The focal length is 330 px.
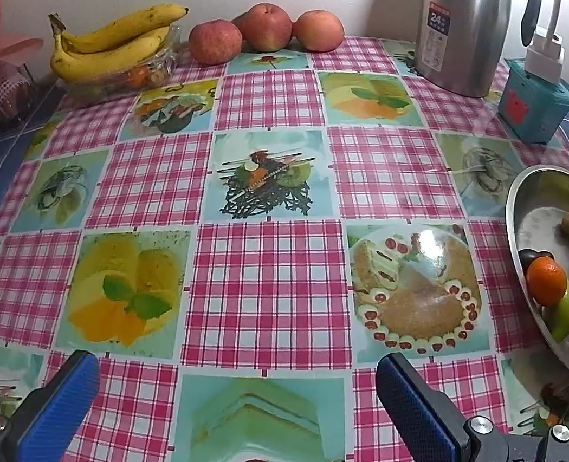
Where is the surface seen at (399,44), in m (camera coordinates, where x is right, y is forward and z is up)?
(0.202, 0.471, 0.311)

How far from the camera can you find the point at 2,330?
224mm

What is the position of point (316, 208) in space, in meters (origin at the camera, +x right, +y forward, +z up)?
(0.028, 0.288, 0.019)

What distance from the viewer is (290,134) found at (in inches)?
13.54

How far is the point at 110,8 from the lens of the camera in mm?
407

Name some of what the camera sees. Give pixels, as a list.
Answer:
- clear glass dish [142,71]

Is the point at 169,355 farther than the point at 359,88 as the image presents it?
No

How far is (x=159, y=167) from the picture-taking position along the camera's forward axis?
32.7 cm

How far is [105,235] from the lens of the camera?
0.919 ft

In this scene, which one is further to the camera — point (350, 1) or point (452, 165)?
point (350, 1)

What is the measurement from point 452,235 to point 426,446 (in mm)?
232

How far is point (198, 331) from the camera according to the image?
23.1 cm

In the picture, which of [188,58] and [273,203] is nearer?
[273,203]

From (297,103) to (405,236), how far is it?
200 mm

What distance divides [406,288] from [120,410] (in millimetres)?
234

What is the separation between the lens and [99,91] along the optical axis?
40.1cm

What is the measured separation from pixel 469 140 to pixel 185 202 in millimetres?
323

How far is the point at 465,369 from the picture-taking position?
207mm
